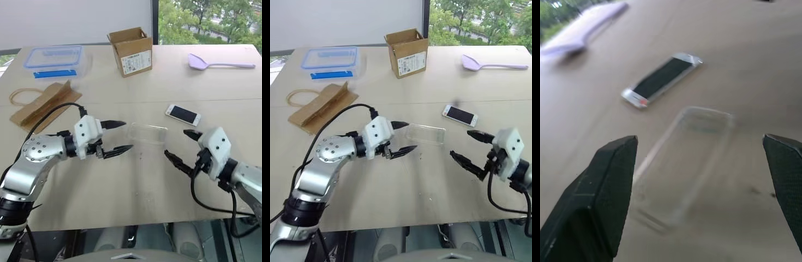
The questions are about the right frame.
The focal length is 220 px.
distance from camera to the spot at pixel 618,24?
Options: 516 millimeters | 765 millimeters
516 millimeters

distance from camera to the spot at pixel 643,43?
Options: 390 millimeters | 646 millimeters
390 millimeters

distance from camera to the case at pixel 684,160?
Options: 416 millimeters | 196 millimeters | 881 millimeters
196 millimeters

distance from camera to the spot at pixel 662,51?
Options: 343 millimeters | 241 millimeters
343 millimeters

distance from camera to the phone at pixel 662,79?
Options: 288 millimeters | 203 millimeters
288 millimeters

